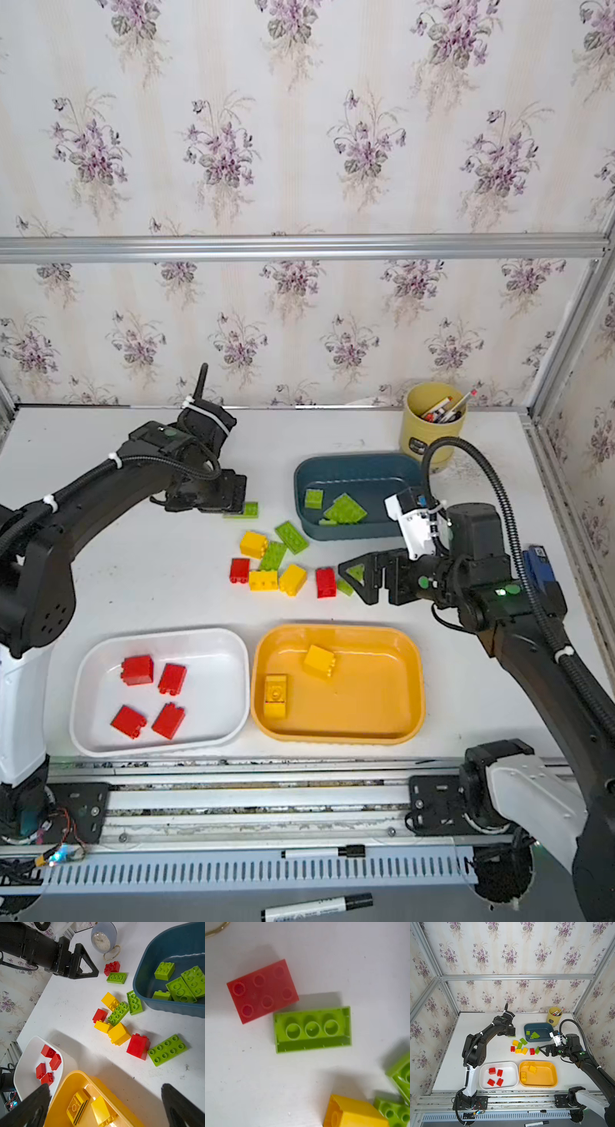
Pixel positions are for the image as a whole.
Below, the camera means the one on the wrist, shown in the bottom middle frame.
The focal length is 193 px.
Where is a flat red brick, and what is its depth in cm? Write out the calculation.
Position in the image: (263, 991)
Edge pixels: (234, 1003), (292, 980)
Size in the image = sqrt((292 - 234)^2 + (1003 - 980)^2) = 62 px
Physical size: about 4.7 cm
Depth = focal length * physical size / size in the image = 193 * 4.7 / 62 = 14.6 cm
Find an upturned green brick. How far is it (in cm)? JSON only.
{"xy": [312, 1029], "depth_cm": 16.2}
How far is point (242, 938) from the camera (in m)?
0.160
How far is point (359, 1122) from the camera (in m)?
0.151
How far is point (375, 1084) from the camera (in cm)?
18.1
